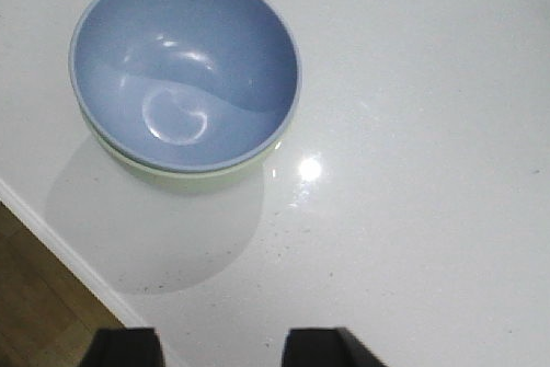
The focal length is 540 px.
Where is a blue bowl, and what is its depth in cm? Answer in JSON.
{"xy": [185, 61], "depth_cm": 37.7}
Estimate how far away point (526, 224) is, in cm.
36.9
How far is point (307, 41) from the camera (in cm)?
43.2
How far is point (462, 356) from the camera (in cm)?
32.8
